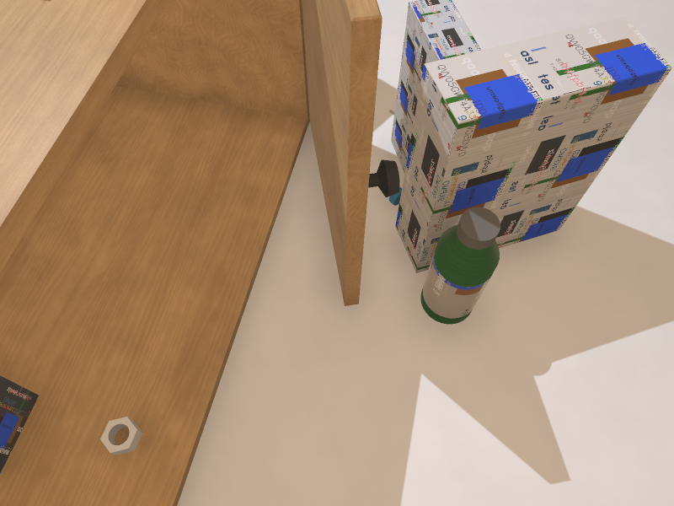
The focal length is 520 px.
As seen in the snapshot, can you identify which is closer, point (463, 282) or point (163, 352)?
point (463, 282)

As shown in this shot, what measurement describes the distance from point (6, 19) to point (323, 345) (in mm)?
346

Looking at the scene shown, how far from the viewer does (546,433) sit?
1.476 feet

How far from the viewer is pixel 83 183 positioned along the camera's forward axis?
0.567 m

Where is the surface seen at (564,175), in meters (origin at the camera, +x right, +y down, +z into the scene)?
(0.195, -0.066, 0.449)

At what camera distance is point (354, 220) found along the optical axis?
1.228ft

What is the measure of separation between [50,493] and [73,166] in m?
0.335

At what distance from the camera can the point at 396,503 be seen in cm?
42.4

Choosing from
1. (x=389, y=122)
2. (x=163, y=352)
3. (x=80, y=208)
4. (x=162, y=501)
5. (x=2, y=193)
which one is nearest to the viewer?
(x=2, y=193)

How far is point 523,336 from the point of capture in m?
0.493

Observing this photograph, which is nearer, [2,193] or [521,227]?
[2,193]

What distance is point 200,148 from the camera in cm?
59.1

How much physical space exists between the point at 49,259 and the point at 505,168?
1.441ft

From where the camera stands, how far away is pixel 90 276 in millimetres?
512

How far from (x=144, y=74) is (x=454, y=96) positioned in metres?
0.413

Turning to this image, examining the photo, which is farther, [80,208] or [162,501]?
[80,208]

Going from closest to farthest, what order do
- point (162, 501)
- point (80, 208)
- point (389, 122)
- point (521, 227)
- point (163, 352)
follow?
point (162, 501)
point (163, 352)
point (521, 227)
point (80, 208)
point (389, 122)

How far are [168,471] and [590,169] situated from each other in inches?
17.16

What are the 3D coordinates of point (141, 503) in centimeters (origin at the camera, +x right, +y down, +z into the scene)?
(-15.5, 19.7, 41.4)

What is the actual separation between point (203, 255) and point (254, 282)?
0.057m

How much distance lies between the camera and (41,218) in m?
0.546

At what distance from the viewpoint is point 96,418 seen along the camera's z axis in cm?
44.6

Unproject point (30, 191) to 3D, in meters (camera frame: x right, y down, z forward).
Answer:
(-0.111, -0.022, 0.189)
